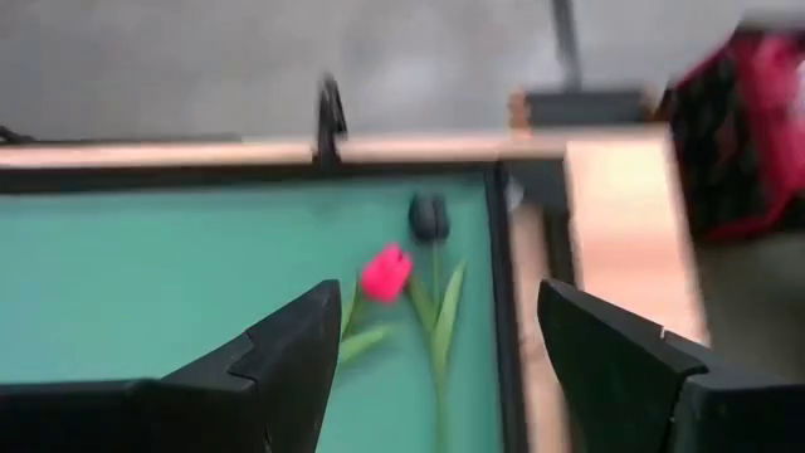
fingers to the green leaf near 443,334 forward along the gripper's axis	0.199 meters
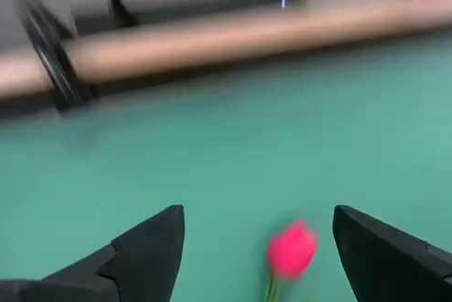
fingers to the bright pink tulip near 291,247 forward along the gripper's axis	0.122 meters
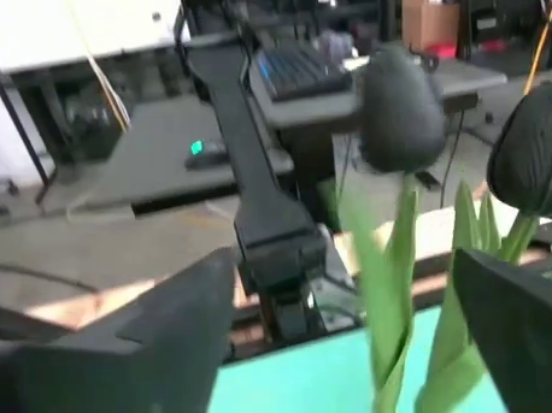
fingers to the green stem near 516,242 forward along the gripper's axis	0.034 meters
